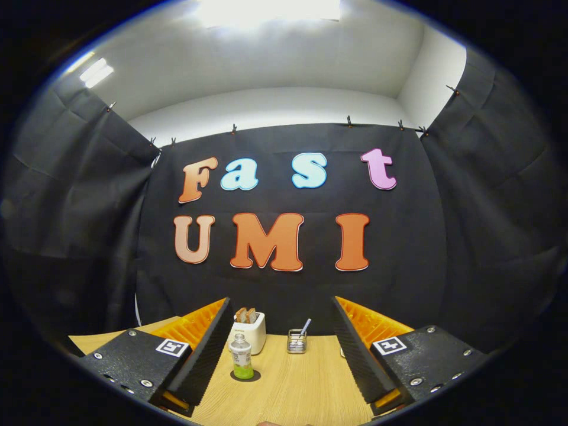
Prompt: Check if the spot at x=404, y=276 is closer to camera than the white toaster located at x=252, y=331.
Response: no

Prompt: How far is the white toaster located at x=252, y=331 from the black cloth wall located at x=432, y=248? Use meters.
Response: ~0.900 meters

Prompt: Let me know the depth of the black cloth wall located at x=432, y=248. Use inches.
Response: ~28.9 inches

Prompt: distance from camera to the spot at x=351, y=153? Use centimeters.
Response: ~99.2 centimeters

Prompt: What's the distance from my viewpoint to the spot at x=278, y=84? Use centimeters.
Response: ~186.4 centimeters

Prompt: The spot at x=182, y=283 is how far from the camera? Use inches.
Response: ~34.3 inches

